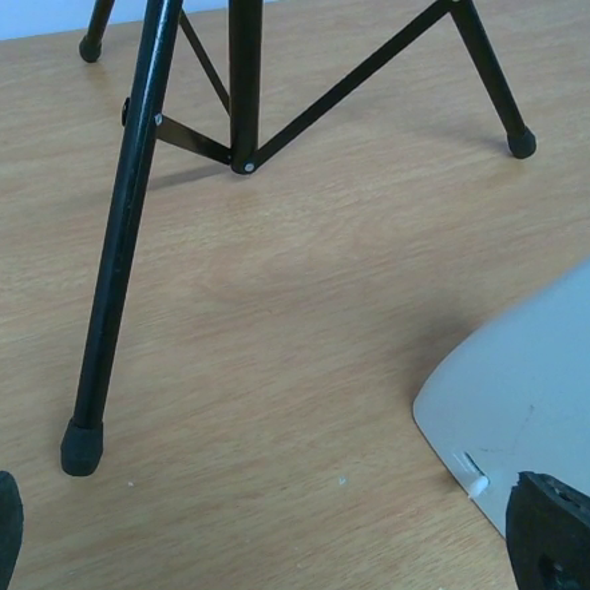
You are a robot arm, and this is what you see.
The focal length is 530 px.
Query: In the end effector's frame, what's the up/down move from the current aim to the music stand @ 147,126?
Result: up: 5.0 centimetres
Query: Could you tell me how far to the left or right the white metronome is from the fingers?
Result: right: 10.7 centimetres
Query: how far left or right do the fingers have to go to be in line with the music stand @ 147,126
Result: left: 4.8 centimetres
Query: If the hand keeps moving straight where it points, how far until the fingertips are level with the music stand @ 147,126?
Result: roughly 14.7 centimetres
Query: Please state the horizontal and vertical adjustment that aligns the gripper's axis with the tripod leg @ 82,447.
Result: left: 8.3 centimetres / down: 8.3 centimetres
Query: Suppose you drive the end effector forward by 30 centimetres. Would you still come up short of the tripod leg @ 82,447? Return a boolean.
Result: false
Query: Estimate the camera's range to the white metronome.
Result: roughly 18.4 centimetres
